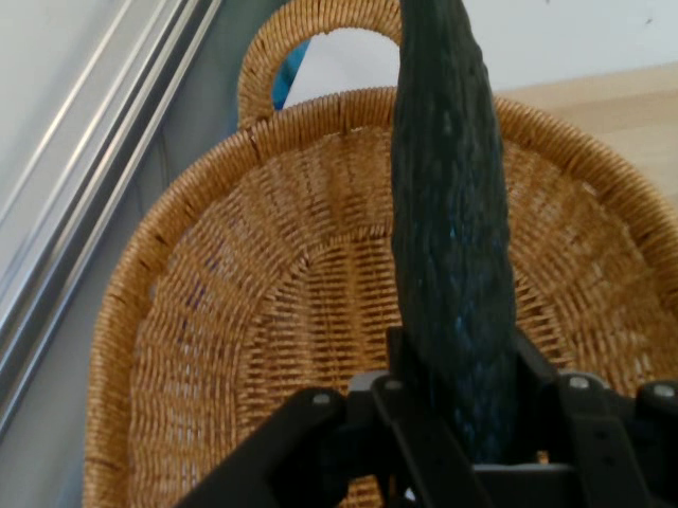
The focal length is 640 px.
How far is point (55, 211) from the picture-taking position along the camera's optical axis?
1.461 feet

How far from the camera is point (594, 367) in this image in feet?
1.047

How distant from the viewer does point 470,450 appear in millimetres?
144

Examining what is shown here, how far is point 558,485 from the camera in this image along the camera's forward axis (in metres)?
0.108

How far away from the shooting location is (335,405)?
0.133 meters

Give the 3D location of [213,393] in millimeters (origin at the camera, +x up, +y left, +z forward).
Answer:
(-75, 67, 342)

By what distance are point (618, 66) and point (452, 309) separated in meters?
0.356

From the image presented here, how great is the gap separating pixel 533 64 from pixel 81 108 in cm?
33.1

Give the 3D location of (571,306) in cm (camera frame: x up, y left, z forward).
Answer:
(-2.8, -12.0, 33.3)

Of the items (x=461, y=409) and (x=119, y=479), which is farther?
(x=119, y=479)

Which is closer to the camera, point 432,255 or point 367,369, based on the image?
point 432,255

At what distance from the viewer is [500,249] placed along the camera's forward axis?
14.8 cm

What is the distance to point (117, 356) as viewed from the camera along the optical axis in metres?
0.309

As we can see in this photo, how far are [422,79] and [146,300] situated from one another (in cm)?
22.2

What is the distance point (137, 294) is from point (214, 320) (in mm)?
49

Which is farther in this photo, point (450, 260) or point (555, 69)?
point (555, 69)

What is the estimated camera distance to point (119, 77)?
19.81 inches

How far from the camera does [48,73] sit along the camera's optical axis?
48.5 cm

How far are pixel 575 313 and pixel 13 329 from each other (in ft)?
1.103

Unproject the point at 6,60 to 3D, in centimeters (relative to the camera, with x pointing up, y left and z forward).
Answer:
(14.1, 24.3, 47.2)

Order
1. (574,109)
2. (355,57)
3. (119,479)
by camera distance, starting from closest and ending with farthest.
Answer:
(119,479) → (574,109) → (355,57)

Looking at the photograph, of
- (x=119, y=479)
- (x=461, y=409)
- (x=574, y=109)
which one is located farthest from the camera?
(x=574, y=109)

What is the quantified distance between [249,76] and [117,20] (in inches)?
10.10
